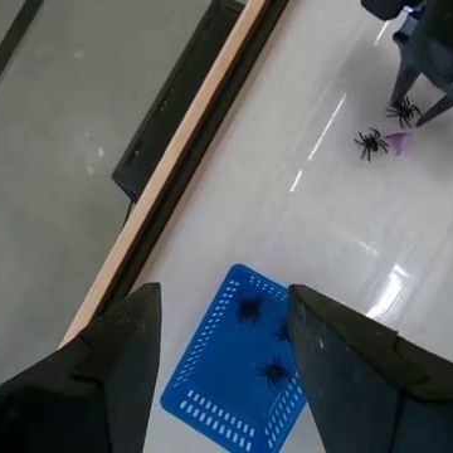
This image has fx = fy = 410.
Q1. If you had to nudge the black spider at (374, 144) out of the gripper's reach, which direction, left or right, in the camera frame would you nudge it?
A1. Right.

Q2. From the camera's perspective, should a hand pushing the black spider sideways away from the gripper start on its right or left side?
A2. Left.

